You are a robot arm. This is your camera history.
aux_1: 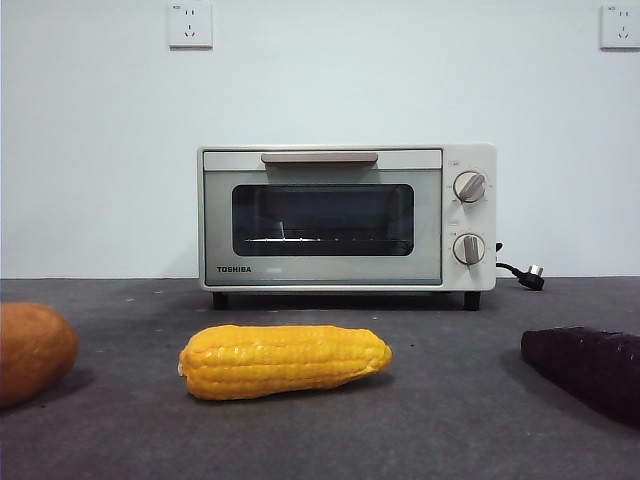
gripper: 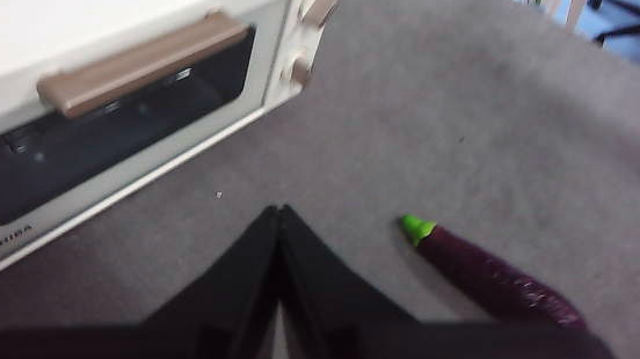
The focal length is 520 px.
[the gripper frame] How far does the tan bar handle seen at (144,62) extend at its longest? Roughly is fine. 14 centimetres.
